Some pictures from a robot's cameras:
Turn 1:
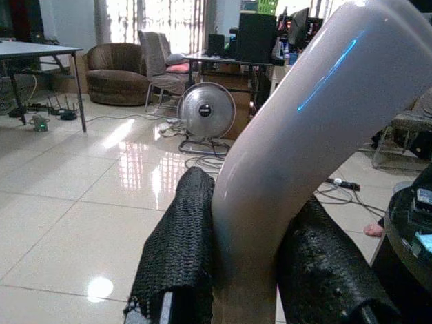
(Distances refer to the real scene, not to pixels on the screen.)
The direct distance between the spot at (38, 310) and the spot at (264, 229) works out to 105 cm.
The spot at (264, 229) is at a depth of 7 cm.
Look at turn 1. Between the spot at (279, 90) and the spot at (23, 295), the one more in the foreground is the spot at (279, 90).
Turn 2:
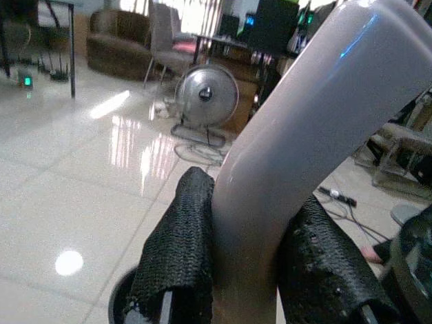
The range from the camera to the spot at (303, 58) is 7 cm.
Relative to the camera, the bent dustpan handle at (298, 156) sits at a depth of 6 cm.
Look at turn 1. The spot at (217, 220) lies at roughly 7 cm from the camera.
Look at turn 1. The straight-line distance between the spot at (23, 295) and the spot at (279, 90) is 112 cm.
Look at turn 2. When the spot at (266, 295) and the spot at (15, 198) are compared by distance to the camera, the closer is the spot at (266, 295).
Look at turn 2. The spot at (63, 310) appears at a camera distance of 72 cm.
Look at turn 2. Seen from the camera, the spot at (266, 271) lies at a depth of 7 cm.
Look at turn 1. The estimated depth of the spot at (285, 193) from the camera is 6 cm.
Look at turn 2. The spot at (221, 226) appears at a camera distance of 7 cm.
